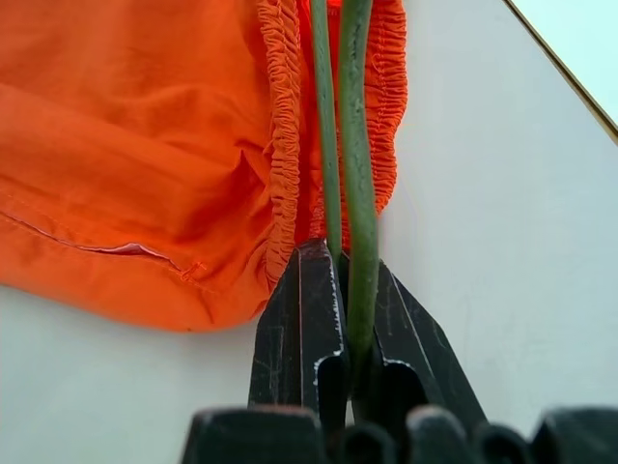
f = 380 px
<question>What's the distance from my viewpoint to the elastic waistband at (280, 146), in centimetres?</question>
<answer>9.9 cm</answer>
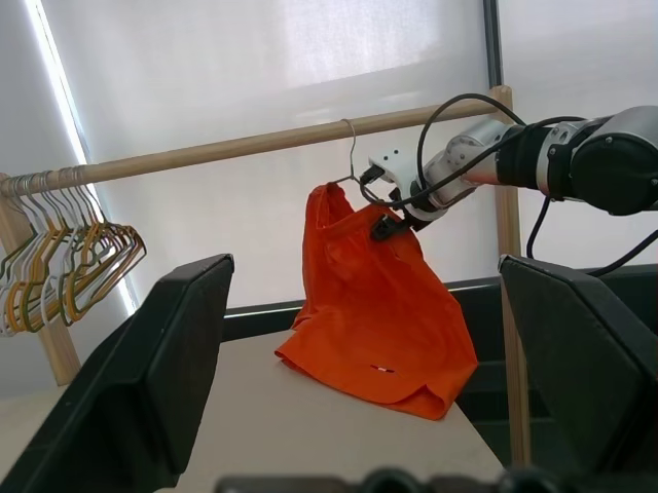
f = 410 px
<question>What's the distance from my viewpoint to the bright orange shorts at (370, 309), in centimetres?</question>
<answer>62.2 cm</answer>
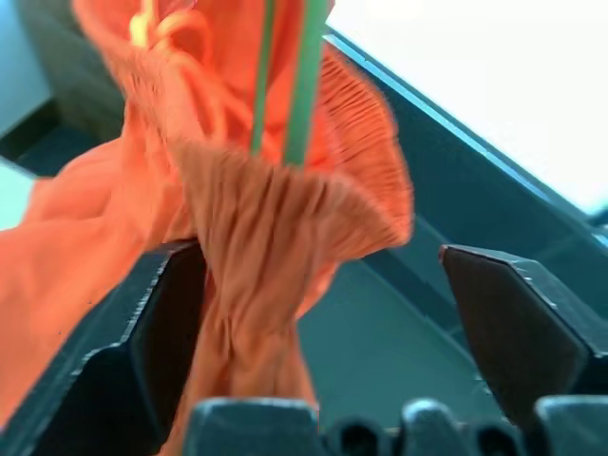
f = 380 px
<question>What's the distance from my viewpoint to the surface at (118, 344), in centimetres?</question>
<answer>5.9 cm</answer>
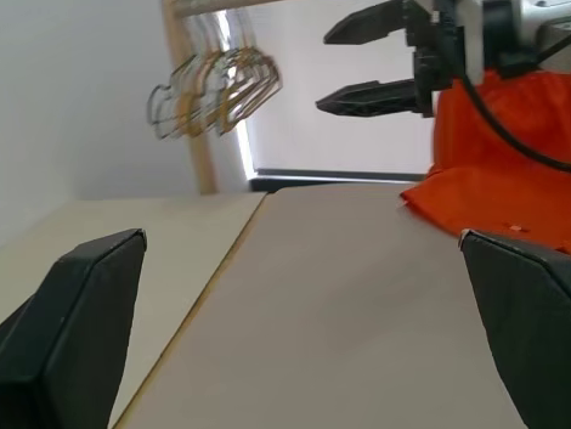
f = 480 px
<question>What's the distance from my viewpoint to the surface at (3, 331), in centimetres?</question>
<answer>6.3 cm</answer>
